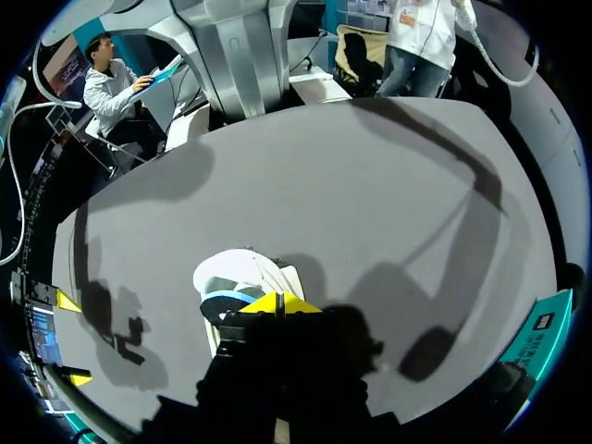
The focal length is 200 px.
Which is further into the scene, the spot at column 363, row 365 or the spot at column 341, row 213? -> spot at column 341, row 213
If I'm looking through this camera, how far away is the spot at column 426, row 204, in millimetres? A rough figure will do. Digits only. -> 247
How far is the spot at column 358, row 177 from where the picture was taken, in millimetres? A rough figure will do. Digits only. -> 275
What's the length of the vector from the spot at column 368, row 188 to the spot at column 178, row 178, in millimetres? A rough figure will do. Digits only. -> 323
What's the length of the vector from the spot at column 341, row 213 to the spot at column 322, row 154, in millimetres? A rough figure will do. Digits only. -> 106
